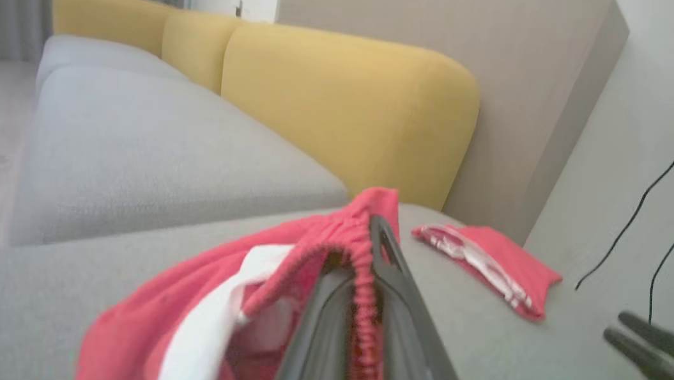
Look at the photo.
Between the surface at (x=359, y=52) and the surface at (x=47, y=155), how far is it? A rough figure will do. Tell me briefly.

About 67 cm apart.

What's farther from the viewpoint: the surface at (x=118, y=29) or the surface at (x=47, y=155)? Tell me briefly.

Farther: the surface at (x=118, y=29)

Compare the depth of the surface at (x=359, y=52) and the surface at (x=600, y=328). Which is farther? Answer in a sentence.

It's the surface at (x=359, y=52).

quick q: the surface at (x=303, y=80) farther from cam than the surface at (x=190, y=213)?

Yes.

Compute the depth of the surface at (x=410, y=7) in camera coordinates. A rough figure will do. Answer in a sentence.

Its depth is about 103 cm.

